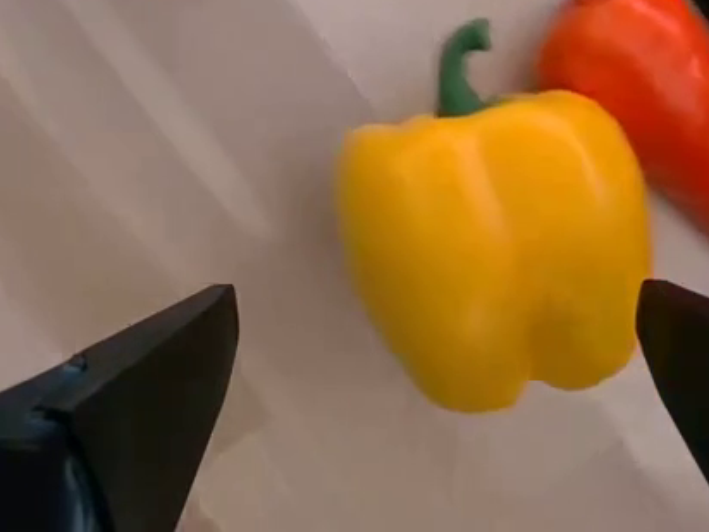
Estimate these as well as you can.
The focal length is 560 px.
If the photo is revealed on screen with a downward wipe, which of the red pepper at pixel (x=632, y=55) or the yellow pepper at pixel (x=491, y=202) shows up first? The red pepper.
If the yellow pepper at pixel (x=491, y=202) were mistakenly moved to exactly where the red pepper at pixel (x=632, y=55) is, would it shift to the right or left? Right.
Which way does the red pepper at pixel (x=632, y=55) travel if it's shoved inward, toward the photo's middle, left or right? Left.
